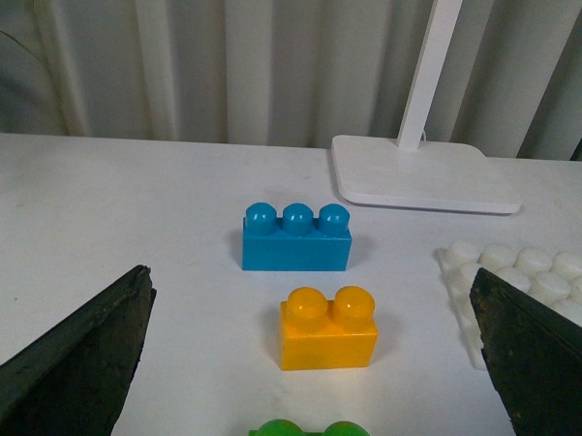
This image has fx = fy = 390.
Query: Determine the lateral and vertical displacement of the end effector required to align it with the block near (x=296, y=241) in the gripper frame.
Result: Right: 11 millimetres, then down: 122 millimetres.
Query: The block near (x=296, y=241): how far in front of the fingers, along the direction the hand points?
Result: About 192 millimetres.
